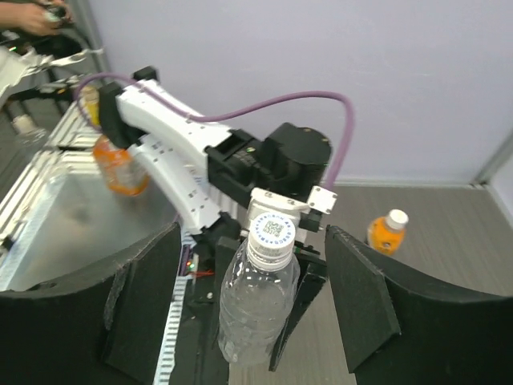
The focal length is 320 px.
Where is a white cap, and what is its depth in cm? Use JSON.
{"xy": [271, 237], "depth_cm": 19.2}
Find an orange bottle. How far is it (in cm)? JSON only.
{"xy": [387, 230], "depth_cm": 53.3}
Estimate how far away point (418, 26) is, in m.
0.620
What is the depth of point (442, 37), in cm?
63.4
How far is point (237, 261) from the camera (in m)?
0.233
